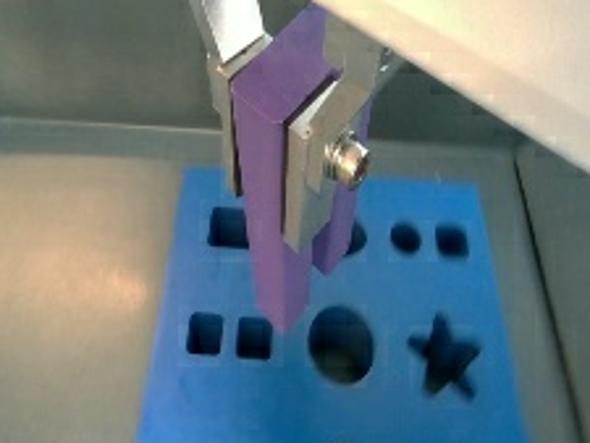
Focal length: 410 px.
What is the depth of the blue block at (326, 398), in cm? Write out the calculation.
Real size ≈ 22.8 cm
Opposite edges: (147, 389), (516, 408)
Size in pixels = √((516 - 147)² + (408 - 389)²) = 369 px
Depth = focal length · real size / size in pixels = 410 · 22.8 / 369 = 25.3 cm
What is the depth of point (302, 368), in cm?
26.1
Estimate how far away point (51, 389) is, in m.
0.312
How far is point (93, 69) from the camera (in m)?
0.396
